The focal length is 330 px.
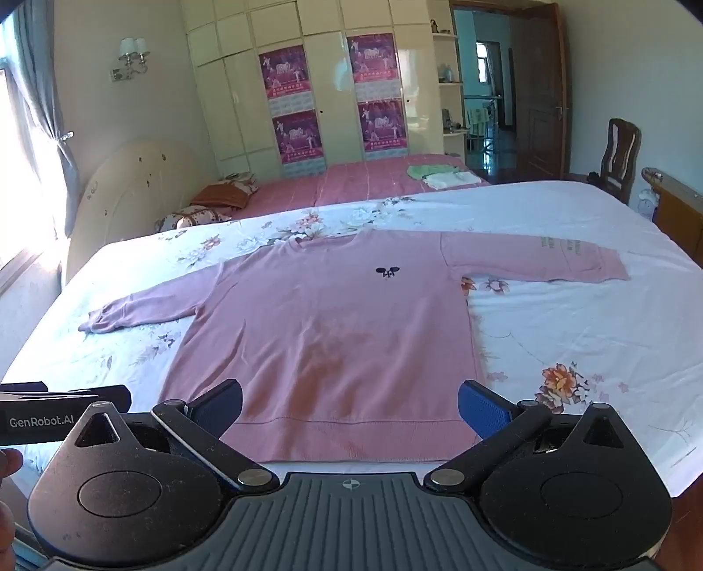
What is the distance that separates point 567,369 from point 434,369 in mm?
194

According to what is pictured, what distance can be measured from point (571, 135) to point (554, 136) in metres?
0.18

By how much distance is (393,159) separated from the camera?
226.8 centimetres

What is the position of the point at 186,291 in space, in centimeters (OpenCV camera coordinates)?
(-38.7, -2.7, 70.2)

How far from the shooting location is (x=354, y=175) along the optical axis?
2027 millimetres

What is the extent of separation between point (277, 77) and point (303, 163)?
85.7cm

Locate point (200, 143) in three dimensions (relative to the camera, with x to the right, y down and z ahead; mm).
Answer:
(-1319, -1392, 2405)

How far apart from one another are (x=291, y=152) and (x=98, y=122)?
5.925 ft

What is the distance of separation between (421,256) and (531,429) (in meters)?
0.60

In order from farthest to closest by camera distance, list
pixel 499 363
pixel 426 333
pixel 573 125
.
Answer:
pixel 573 125
pixel 426 333
pixel 499 363

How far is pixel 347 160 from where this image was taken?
9.188 feet

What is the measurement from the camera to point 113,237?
1.33 metres

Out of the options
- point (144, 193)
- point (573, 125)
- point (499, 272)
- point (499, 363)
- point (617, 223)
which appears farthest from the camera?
point (573, 125)

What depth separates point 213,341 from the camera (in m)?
0.55

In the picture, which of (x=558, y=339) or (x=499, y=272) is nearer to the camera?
(x=558, y=339)

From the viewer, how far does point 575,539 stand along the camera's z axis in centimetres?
3.4

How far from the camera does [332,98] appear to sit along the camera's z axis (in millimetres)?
2453

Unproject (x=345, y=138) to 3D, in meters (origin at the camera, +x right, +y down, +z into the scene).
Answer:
(-0.056, -1.472, 2.678)

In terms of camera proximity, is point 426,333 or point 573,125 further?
point 573,125

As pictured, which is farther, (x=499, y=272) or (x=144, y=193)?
(x=144, y=193)

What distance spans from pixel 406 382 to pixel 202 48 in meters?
3.15

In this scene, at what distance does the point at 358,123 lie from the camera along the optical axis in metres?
2.60

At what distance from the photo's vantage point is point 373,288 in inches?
23.28
